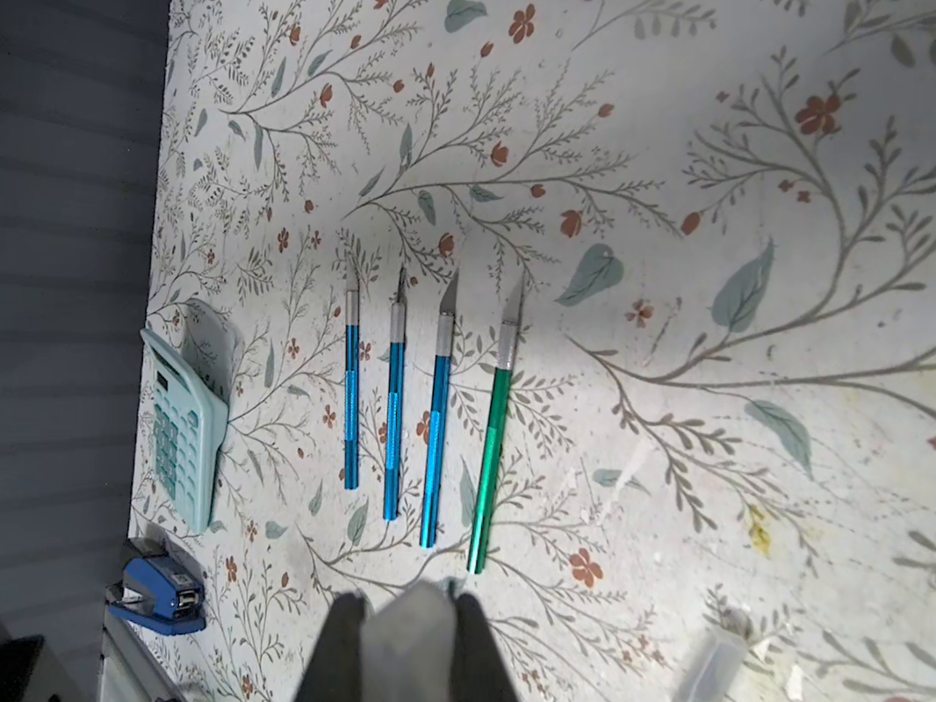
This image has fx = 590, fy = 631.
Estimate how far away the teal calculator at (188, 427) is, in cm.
48.6
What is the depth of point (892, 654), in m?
0.17
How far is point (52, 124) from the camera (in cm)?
63.3
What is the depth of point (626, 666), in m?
0.23
